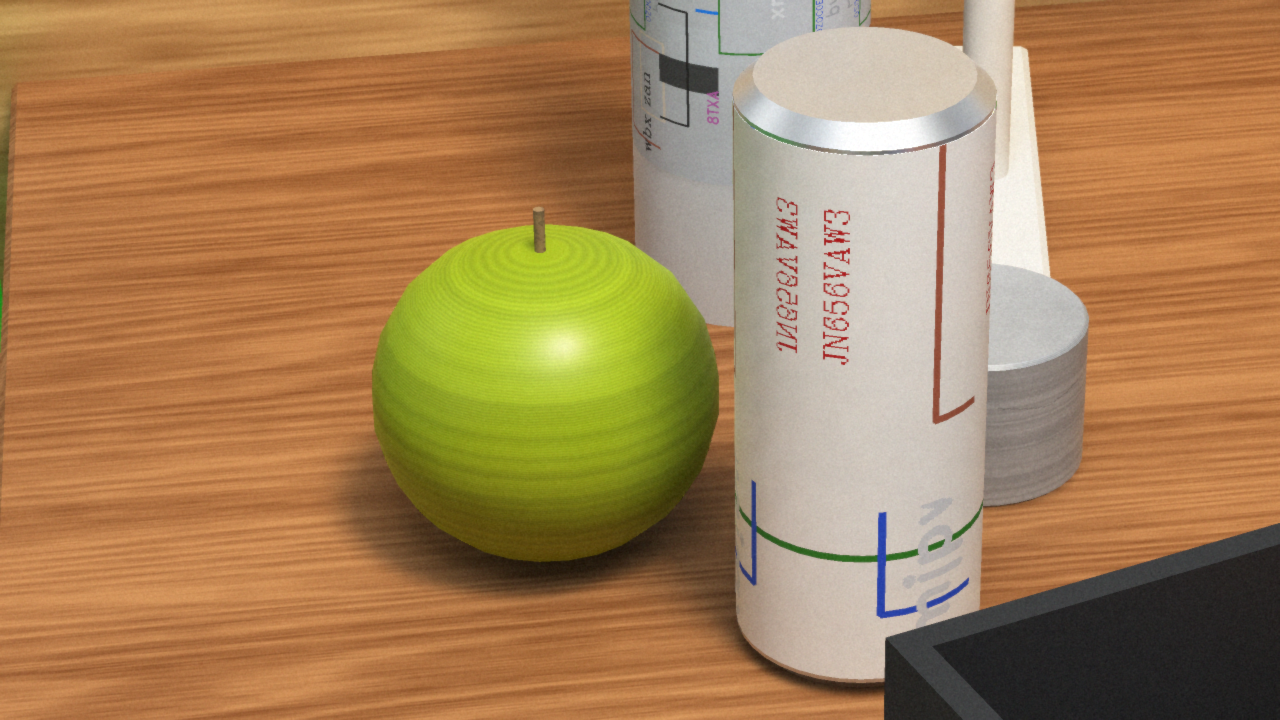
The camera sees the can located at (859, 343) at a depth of 27.7in.
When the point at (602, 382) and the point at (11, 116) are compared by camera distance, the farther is the point at (11, 116).
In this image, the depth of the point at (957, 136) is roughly 27.1in.
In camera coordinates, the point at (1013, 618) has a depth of 25.2in.
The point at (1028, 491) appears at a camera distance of 32.0in.
